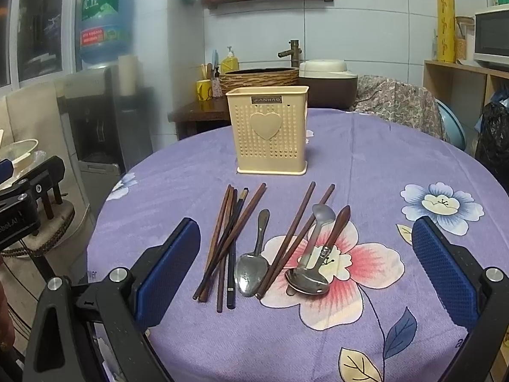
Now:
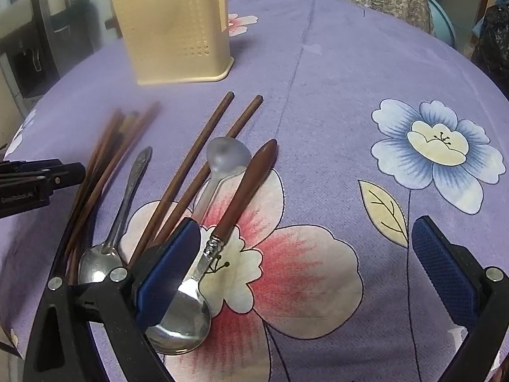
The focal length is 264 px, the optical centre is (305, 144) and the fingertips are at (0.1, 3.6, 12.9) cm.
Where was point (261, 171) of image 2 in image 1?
[344, 220]
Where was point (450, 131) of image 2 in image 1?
[448, 198]
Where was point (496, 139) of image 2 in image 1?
[480, 199]
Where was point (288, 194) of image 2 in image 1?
[359, 231]
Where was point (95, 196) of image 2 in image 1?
[234, 232]
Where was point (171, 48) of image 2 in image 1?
[271, 150]
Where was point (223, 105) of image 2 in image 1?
[311, 188]
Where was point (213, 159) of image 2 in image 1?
[315, 214]
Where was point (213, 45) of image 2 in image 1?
[300, 151]
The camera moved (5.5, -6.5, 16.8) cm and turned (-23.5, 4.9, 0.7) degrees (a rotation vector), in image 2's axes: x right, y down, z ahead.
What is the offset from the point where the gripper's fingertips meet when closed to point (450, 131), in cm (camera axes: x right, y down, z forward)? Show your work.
In image 1: (448, 198)
Lens distortion: too large to triangulate
Estimated depth: about 24.0 cm
Right of the camera: about 14.8 cm
Down from the camera: about -1.3 cm
Offset = (right, down, depth) - fingertips = (14.8, -1.3, 24.0) - (0.1, 3.6, 12.9) = (14.7, -4.9, 11.1) cm
Between the fingers? no
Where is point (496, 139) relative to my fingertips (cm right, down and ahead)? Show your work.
In image 1: (480, 199)
Lens distortion: too large to triangulate
Estimated depth: about 23.2 cm
Right of the camera: about 20.8 cm
Down from the camera: about -0.5 cm
Offset = (right, down, depth) - fingertips = (20.8, -0.5, 23.2) - (0.1, 3.6, 12.9) = (20.7, -4.1, 10.3) cm
Between the fingers? no
